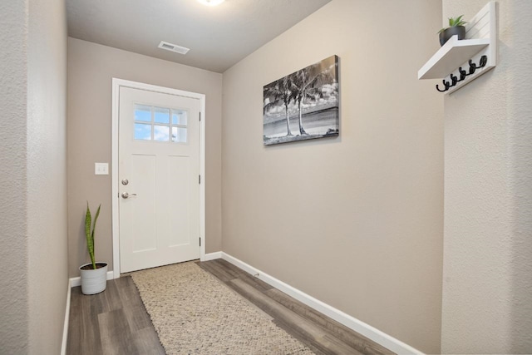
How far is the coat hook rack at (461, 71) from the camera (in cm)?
98.7
